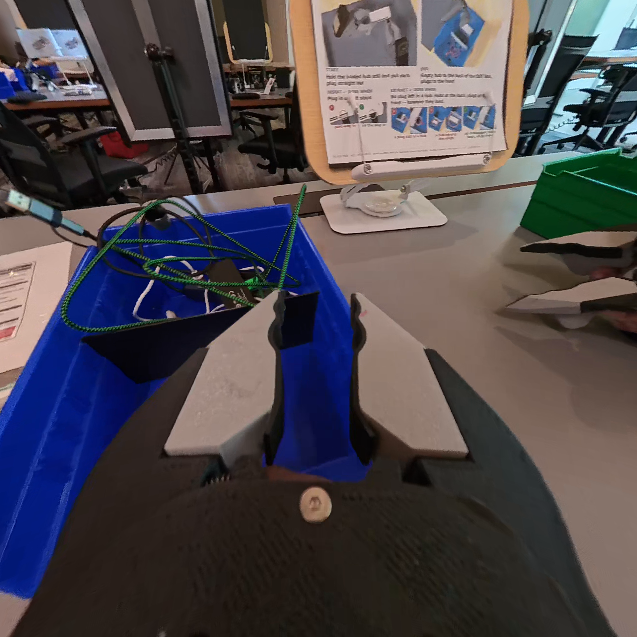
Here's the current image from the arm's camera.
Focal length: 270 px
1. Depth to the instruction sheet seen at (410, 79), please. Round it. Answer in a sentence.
From the lens, the instruction sheet seen at (410, 79) is about 14 inches away.
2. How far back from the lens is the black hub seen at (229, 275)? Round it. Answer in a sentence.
The black hub seen at (229, 275) lies at roughly 12 inches from the camera.
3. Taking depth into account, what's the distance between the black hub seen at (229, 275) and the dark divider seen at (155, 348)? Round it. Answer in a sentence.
The 3D distance between the black hub seen at (229, 275) and the dark divider seen at (155, 348) comes to 4 inches.
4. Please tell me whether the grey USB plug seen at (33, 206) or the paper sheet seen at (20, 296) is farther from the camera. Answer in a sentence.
Of the grey USB plug seen at (33, 206) and the paper sheet seen at (20, 296), the one with the larger depth is the paper sheet.
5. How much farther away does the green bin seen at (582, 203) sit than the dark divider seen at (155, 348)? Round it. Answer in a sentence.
The range offset of the green bin seen at (582, 203) beyond the dark divider seen at (155, 348) is 6 inches.
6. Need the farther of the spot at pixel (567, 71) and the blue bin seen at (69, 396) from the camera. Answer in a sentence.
Between the spot at pixel (567, 71) and the blue bin seen at (69, 396), the one lying at greater depth is the spot at pixel (567, 71).
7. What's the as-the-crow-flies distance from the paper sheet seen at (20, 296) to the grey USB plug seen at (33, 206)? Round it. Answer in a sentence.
Measured point to point, the paper sheet seen at (20, 296) and the grey USB plug seen at (33, 206) are 9 inches apart.
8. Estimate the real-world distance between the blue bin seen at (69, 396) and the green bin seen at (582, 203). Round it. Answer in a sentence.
The distance of the blue bin seen at (69, 396) from the green bin seen at (582, 203) is about 25 inches.
